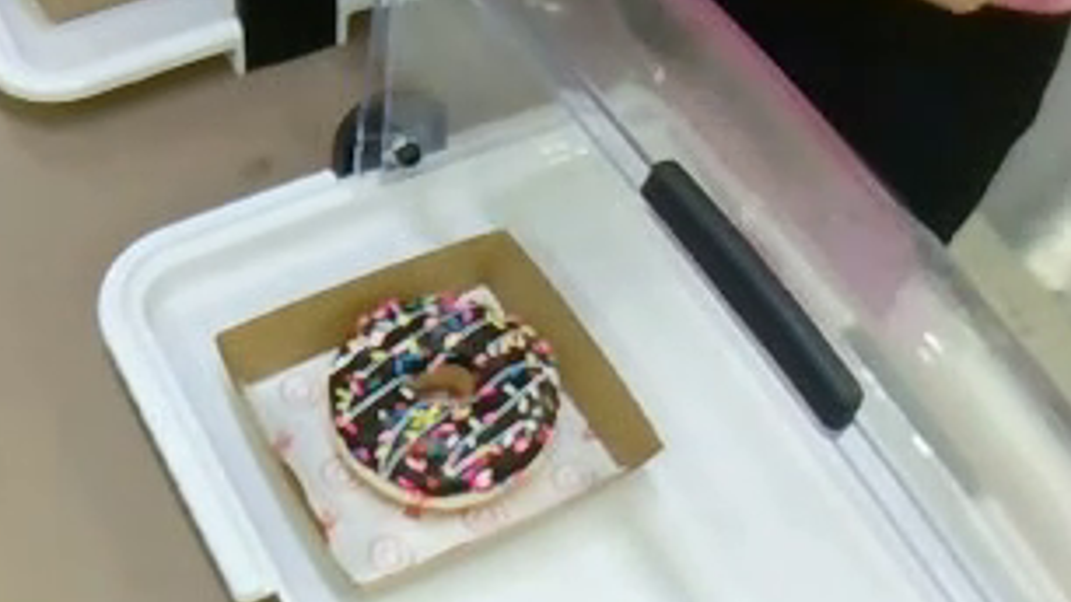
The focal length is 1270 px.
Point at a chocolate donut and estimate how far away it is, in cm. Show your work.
Position in the image: (442, 386)
Opposite edges: (330, 402), (558, 402)
Size in pixels = 558 − 330 = 228 px
Real size ≈ 9.1 cm
Distance from the camera = focal length × real size / size in pixels = 1270 × 9.1 / 228 = 50.7 cm
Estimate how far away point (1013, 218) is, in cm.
190.9
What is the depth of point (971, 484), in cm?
31.8
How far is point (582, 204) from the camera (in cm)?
59.6
